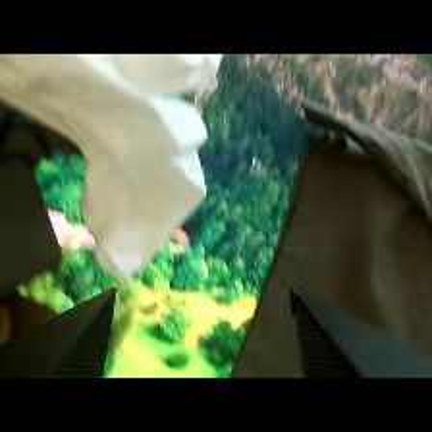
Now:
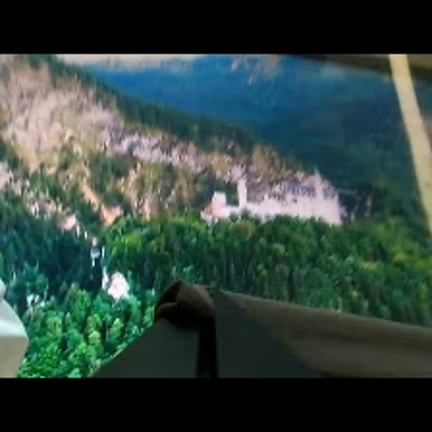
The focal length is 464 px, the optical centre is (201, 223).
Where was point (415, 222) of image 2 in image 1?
out of view
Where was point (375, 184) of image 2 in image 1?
out of view
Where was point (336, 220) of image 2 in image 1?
out of view
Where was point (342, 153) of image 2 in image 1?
out of view
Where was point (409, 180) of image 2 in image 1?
out of view
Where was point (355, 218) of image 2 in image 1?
out of view
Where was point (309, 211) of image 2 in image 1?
out of view
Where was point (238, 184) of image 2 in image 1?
out of view
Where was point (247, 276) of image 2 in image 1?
out of view
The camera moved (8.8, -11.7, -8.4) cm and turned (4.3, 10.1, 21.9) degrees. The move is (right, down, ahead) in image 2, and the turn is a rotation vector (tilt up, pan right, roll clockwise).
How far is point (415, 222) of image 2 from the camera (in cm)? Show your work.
Match in image 1: out of view, so can't triangulate
Depth ≈ 65.5 cm
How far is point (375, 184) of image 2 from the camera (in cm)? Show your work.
Match in image 1: out of view, so can't triangulate
Depth ≈ 67.2 cm
